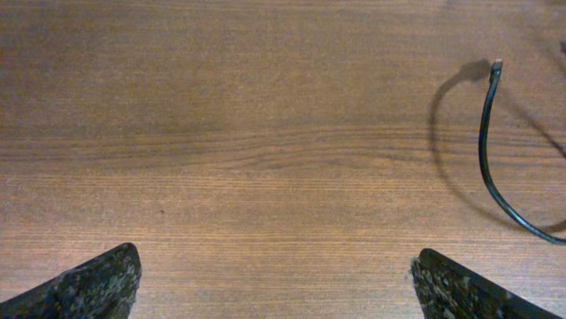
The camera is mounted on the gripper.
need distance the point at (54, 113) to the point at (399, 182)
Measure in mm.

323 mm

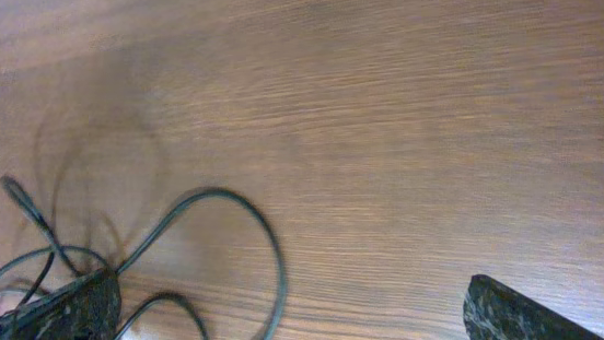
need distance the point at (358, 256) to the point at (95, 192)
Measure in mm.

285 mm

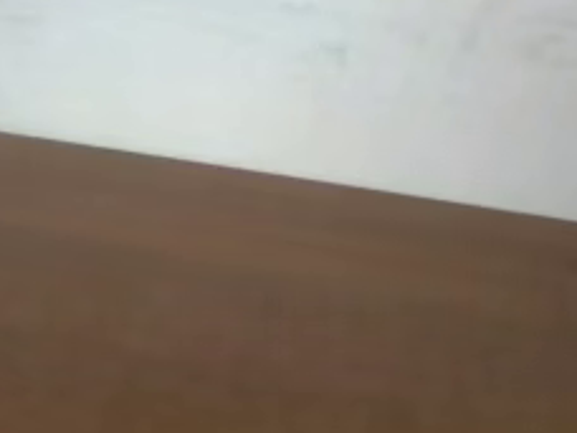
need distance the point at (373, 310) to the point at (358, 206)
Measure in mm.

140 mm

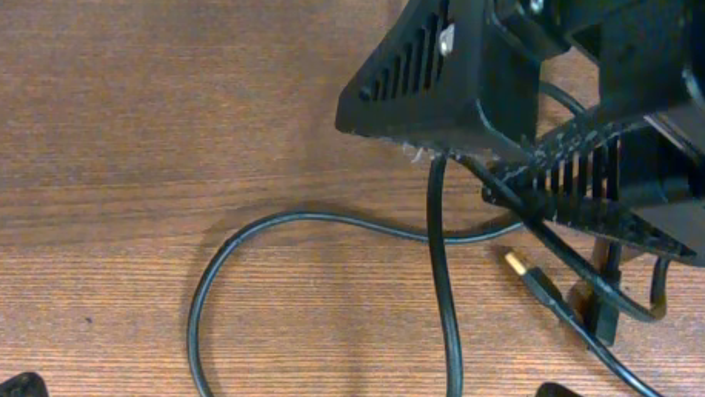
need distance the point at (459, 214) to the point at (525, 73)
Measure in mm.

167 mm

